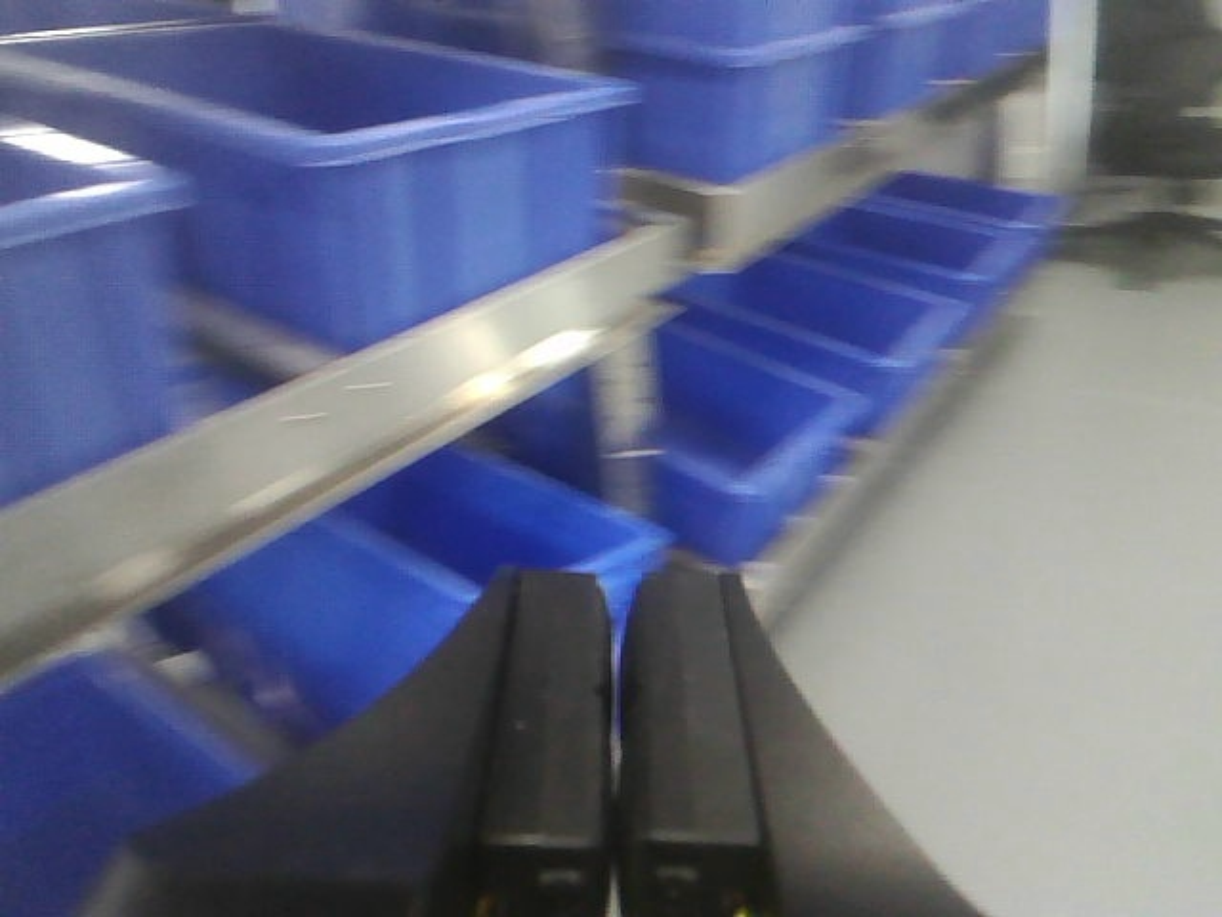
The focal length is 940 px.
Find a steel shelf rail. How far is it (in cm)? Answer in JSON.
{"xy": [96, 549], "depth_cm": 54.0}
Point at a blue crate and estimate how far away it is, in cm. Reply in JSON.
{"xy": [388, 180], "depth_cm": 65.9}
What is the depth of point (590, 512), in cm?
122.1
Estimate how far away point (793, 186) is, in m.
1.10
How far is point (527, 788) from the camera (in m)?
0.08
